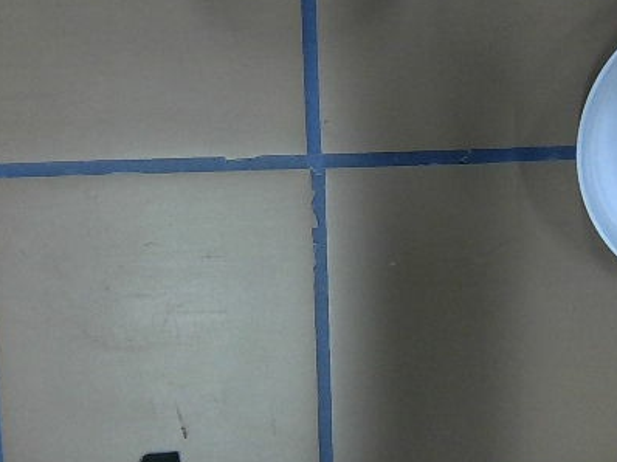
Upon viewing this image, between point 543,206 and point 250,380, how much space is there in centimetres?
24.3

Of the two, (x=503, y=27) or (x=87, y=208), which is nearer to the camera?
(x=503, y=27)

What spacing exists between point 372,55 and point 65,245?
0.253 meters

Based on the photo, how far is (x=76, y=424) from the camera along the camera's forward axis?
537 mm

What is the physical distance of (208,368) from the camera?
0.526m

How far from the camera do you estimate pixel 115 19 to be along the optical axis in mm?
489

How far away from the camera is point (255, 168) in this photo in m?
0.501

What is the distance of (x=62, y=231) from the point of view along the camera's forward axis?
1.689 ft

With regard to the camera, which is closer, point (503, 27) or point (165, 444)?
point (503, 27)

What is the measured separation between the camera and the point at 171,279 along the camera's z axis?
517 millimetres

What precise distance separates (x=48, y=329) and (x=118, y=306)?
53 mm

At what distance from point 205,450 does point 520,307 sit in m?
0.251

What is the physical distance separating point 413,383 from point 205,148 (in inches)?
8.83

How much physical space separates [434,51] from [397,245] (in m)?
0.136

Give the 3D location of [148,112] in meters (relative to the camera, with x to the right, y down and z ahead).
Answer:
(-0.110, -0.082, 0.499)

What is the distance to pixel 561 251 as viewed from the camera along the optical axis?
0.502 meters

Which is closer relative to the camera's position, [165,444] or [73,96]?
[73,96]

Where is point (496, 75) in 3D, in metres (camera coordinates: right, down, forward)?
(0.129, -0.107, 0.484)

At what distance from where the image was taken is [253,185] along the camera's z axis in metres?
0.503

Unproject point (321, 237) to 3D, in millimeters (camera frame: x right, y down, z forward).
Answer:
(9, 5, 507)

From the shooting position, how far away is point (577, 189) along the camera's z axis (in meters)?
0.495
